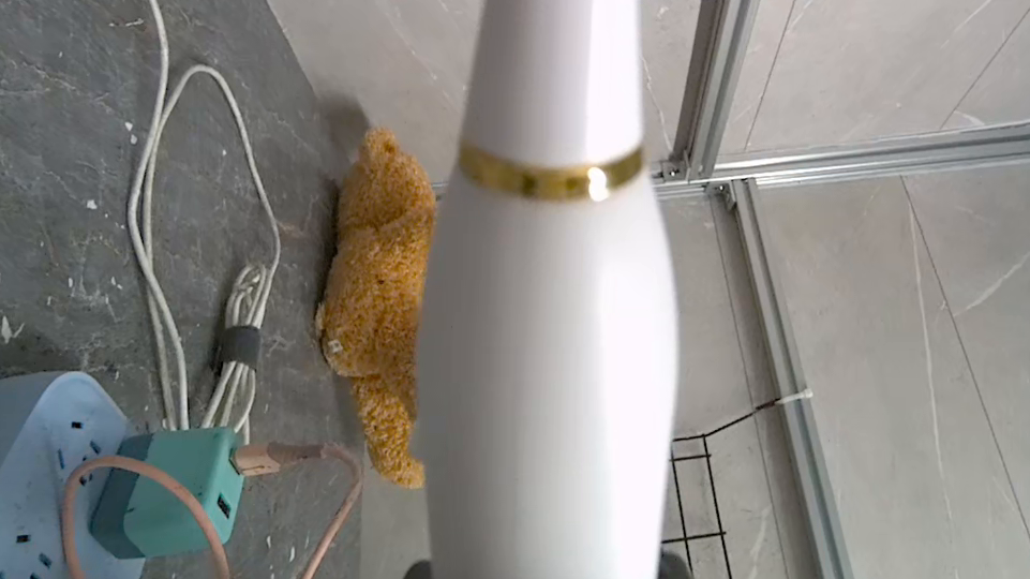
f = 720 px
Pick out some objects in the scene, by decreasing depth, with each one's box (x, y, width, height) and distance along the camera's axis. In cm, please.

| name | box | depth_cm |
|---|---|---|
| brown plush toy | [316, 129, 120, 360] | 62.9 |
| green power adapter | [90, 428, 153, 131] | 27.6 |

